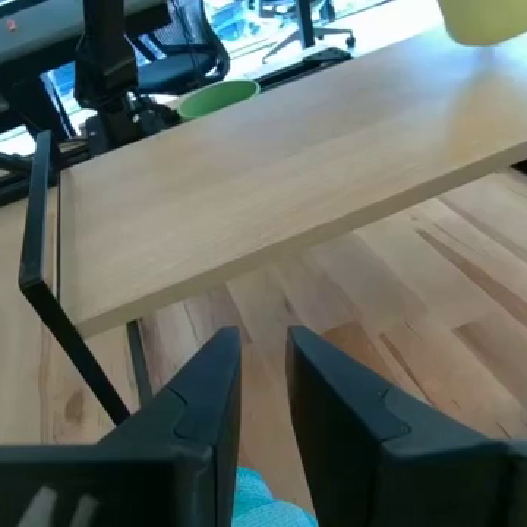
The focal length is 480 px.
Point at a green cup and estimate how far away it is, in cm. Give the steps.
Pixel: (202, 101)
Edge pixels: (177, 111), (252, 82)
Size in pixels = √((252 - 177)² + (111 - 82)²) = 80 px
True size ≈ 8.8 cm
Distance from the camera = focal length × true size / size in pixels = 480 × 8.8 / 80 = 52.8 cm
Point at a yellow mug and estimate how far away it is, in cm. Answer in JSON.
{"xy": [485, 22], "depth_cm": 31.3}
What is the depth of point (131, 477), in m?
0.035
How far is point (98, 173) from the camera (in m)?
0.363
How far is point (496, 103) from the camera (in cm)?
28.3
